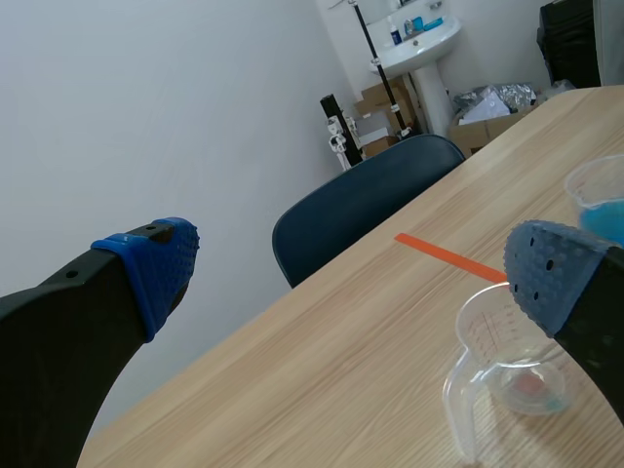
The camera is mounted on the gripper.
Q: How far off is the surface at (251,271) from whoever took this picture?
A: 54.7 inches.
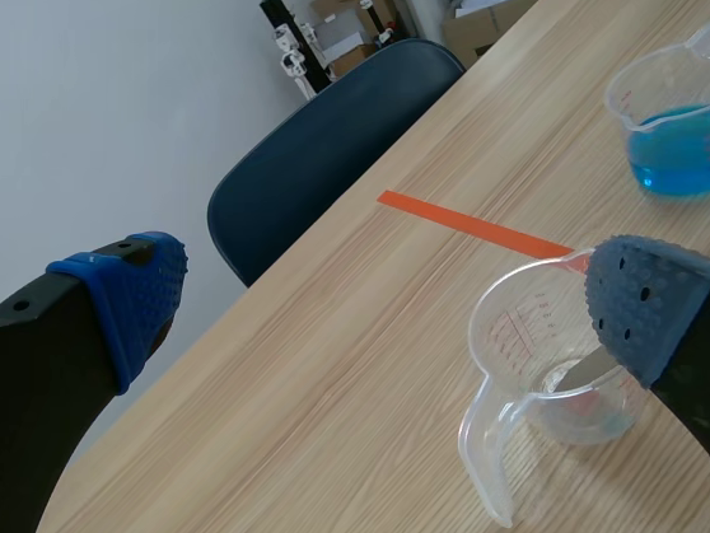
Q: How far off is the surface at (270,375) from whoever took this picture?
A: 19.3 inches.
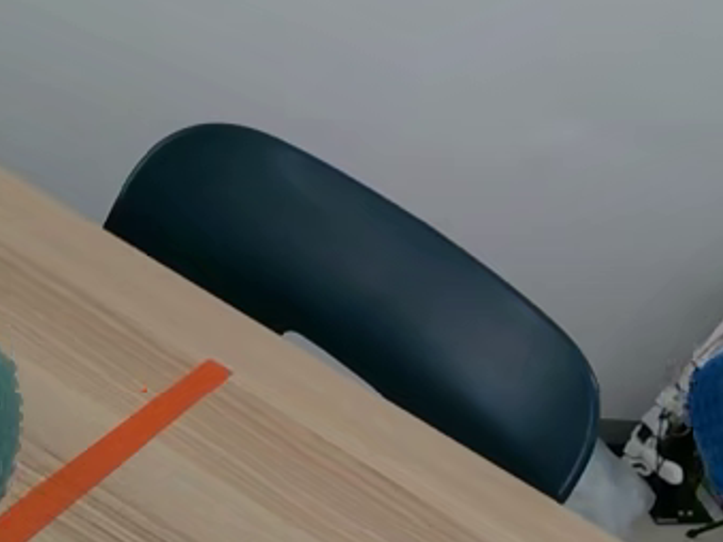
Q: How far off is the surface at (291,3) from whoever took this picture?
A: 45.9 inches.
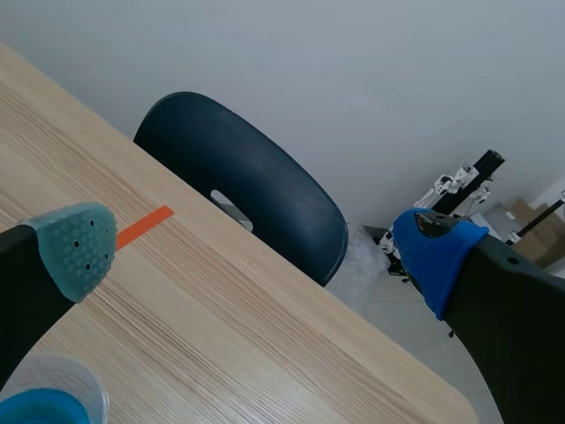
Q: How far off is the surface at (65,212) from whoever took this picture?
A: 3.5 inches.
